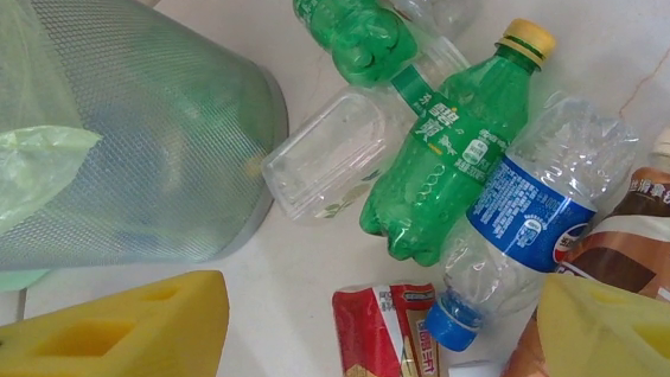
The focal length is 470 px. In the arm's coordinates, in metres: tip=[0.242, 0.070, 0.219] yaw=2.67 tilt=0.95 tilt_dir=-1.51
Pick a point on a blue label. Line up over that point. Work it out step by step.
Blue label: at (519, 215)
Spot straight below the gripper: (600, 286)
Offset right in the picture ≈ -0.022 m
Offset up in the picture ≈ 0.035 m
Picture right, in the arm's axes = (cos(yaw), sin(yaw)) = (cos(2.67), sin(2.67)) = (-0.891, 0.454)
Picture up, in the arm's axes = (-sin(yaw), cos(yaw)) = (-0.454, -0.891)
Move = offset right × picture right + offset up × picture up = -0.022 × (-0.891, 0.454) + 0.035 × (-0.454, -0.891) = (0.004, -0.041) m
Target = tip + move = (0.242, 0.070) + (0.004, -0.041) = (0.246, 0.029) m
Length of the move = √(0.004² + (-0.041)²) = 0.041 m
Lined up before moving (within 0.02 m)? 0.041 ≥ 0.02, so no
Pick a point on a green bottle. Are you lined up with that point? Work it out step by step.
Green bottle: at (465, 128)
Spot straight below the gripper: (600, 286)
Offset right in the picture ≈ -0.049 m
Offset up in the picture ≈ 0.084 m
Picture right, in the arm's axes = (cos(yaw), sin(yaw)) = (cos(2.67), sin(2.67)) = (-0.891, 0.454)
Picture up, in the arm's axes = (-sin(yaw), cos(yaw)) = (-0.454, -0.891)
Move = offset right × picture right + offset up × picture up = -0.049 × (-0.891, 0.454) + 0.084 × (-0.454, -0.891) = (0.006, -0.097) m
Target = tip + move = (0.242, 0.070) + (0.006, -0.097) = (0.248, -0.027) m
Length of the move = √(0.006² + (-0.097)²) = 0.097 m
Lined up (within 0.02 m)? 0.097 ≥ 0.02, so no
